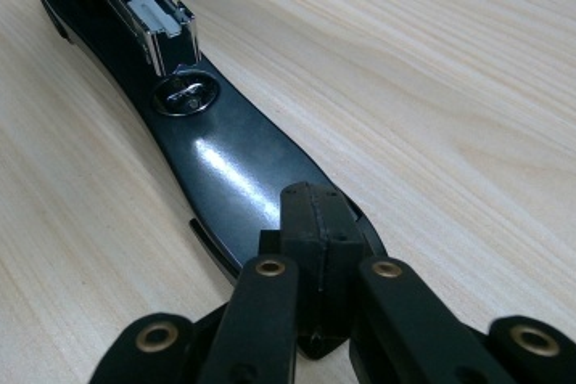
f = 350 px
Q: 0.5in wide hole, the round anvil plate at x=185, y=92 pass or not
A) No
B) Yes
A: A
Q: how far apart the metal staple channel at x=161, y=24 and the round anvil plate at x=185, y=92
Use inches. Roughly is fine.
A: 1in
